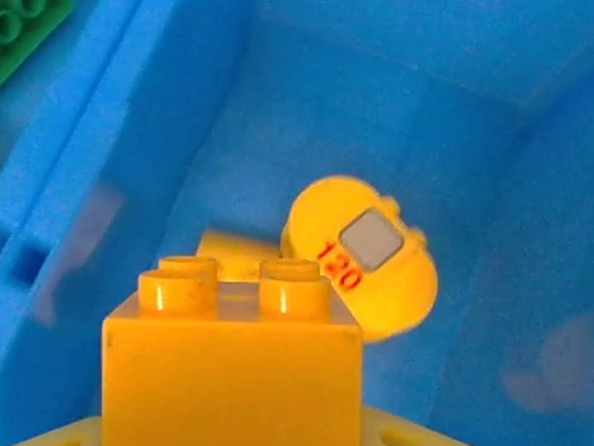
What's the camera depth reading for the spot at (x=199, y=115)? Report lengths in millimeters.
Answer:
240 millimetres
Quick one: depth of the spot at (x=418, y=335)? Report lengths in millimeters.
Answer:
258 millimetres
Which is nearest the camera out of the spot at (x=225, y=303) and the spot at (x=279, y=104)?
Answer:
the spot at (x=225, y=303)
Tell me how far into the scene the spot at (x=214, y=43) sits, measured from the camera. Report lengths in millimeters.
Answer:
220 millimetres
